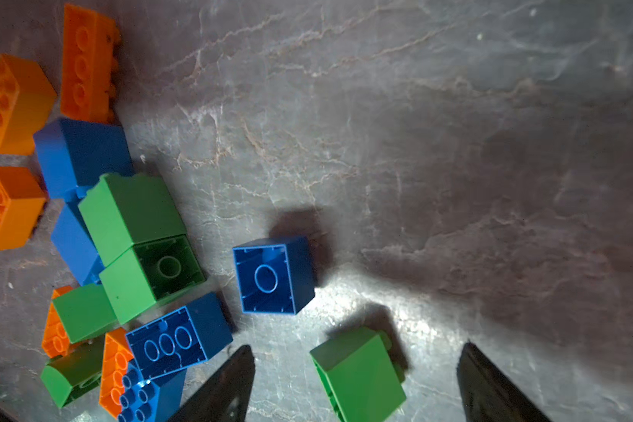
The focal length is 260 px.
In an image editor, if I drag the gripper horizontally until it overlaps the orange lego at pixel (x=90, y=31), which direction, left or right, do I drag?
Left
Which side of the orange lego at pixel (x=90, y=31) is its near side to the gripper, right or left, as the camera sees it?
Right
Which direction in the picture, left or right, would the green cube at pixel (x=129, y=211) travel if it were pushed directly away from the gripper?
Left
If a banner gradually covered the image from the top down, which of the orange lego at pixel (x=90, y=31) or the green cube at pixel (x=129, y=211) would be hidden first?
The orange lego
